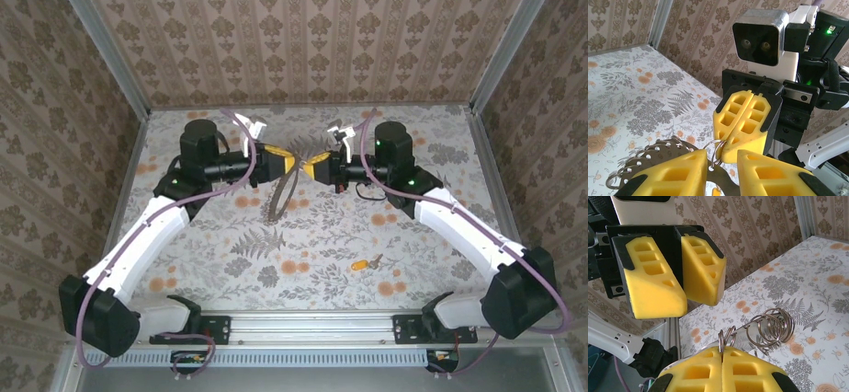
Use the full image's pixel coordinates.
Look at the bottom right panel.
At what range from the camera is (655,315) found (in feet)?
0.316

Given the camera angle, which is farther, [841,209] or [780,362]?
[841,209]

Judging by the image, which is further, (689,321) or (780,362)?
(689,321)

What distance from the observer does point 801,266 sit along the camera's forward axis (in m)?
0.588

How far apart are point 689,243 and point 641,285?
0.184ft

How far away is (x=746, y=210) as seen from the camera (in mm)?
644

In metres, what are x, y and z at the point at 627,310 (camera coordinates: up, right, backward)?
(-0.075, -0.418, -0.715)

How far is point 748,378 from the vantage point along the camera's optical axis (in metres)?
0.060

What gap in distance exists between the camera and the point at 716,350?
0.274 feet

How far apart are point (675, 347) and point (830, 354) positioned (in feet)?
1.539

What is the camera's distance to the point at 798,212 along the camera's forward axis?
0.692 meters

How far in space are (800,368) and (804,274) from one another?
1.089 ft

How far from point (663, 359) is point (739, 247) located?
1.762 ft

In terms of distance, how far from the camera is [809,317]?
425 mm

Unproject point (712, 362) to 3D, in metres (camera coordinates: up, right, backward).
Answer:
(-0.031, -0.003, -0.072)

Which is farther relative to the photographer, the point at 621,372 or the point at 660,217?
the point at 621,372

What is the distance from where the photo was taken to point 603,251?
131 mm
